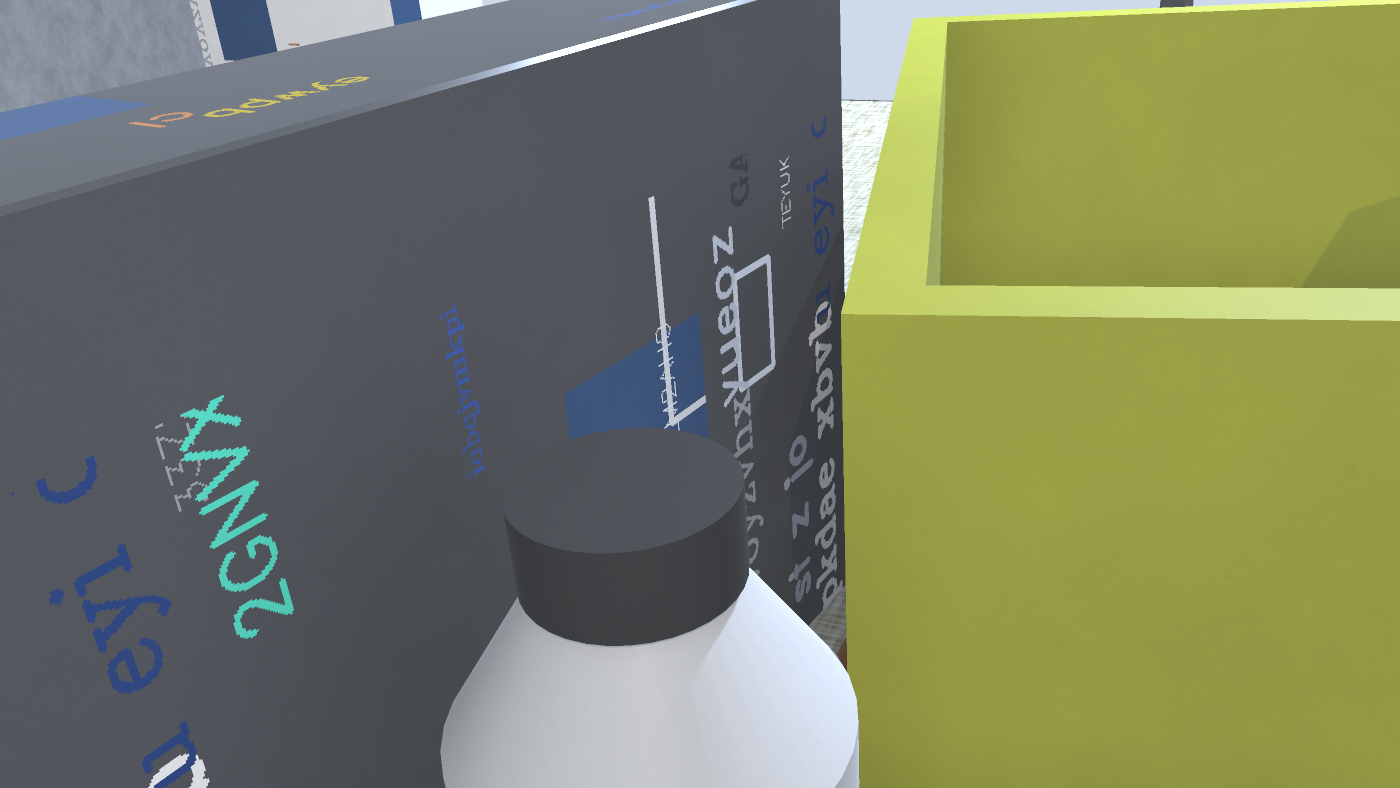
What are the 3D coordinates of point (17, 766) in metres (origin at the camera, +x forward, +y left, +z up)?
(0.132, 0.078, -0.043)

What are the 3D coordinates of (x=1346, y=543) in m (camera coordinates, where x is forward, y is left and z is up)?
(0.184, -0.104, -0.024)

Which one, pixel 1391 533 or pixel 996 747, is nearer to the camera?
pixel 1391 533

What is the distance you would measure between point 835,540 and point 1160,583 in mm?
121

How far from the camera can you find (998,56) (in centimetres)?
43.3

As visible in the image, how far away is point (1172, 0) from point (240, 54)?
229.3cm

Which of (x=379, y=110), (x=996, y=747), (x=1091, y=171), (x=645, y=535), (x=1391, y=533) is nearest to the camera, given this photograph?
(x=645, y=535)

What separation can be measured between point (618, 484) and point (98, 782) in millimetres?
73

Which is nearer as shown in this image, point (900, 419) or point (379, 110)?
point (379, 110)

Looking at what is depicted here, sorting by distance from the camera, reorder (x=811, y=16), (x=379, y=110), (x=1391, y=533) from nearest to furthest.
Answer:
(x=379, y=110), (x=1391, y=533), (x=811, y=16)

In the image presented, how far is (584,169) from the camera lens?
0.19 m

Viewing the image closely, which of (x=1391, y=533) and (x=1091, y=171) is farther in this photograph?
(x=1091, y=171)

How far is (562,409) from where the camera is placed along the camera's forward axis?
201mm

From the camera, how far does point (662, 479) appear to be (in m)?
0.14

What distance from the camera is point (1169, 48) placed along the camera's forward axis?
0.42m

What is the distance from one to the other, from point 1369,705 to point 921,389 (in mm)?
96

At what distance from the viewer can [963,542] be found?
19.8cm

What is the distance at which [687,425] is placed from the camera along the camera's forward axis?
0.23 metres

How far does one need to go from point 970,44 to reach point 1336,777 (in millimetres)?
305

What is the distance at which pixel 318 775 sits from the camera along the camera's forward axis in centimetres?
17.0

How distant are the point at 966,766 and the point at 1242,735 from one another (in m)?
0.05

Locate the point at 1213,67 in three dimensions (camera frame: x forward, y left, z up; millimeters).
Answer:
(420, -188, 120)

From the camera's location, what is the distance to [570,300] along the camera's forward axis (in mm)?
197
